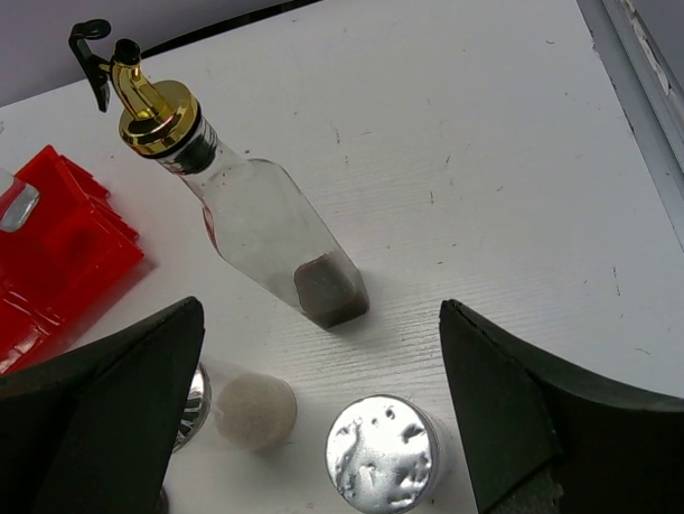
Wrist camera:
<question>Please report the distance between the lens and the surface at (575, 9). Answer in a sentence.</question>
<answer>That's 46.3 centimetres.</answer>
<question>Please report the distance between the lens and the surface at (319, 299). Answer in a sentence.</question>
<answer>That's 33.7 centimetres.</answer>
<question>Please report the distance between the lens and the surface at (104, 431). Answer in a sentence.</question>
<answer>That's 8.7 centimetres.</answer>
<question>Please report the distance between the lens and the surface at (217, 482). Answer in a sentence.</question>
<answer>That's 38.6 centimetres.</answer>
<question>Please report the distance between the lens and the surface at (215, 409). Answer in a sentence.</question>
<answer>That's 26.9 centimetres.</answer>
